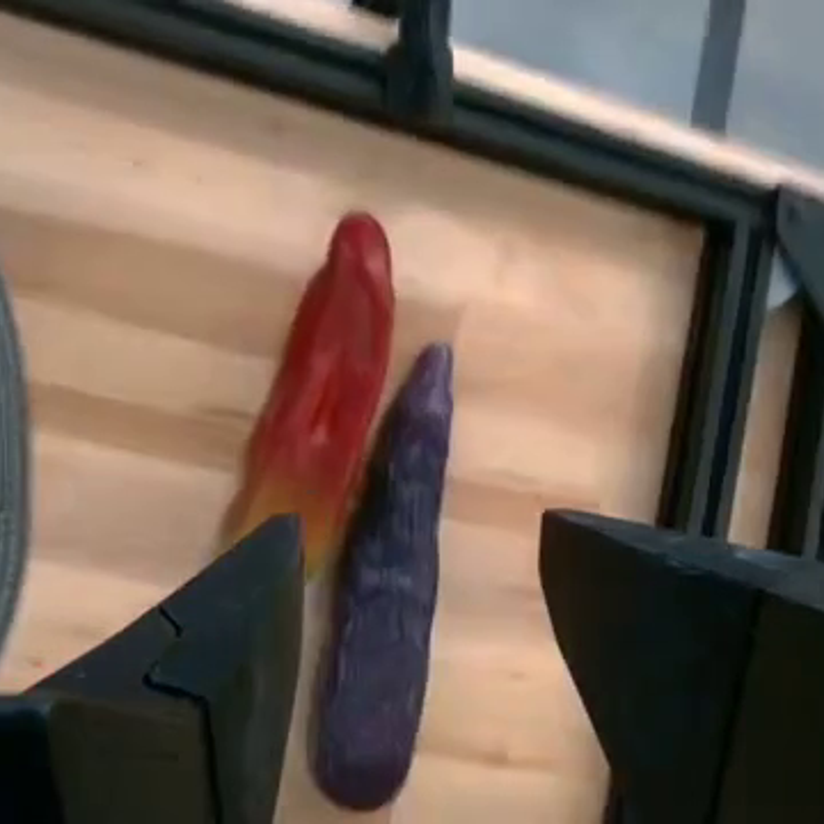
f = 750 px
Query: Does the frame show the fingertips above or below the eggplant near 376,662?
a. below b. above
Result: b.
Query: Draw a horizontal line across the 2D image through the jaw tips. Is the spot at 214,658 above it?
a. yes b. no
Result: b.
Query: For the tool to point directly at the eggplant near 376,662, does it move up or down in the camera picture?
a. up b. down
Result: b.
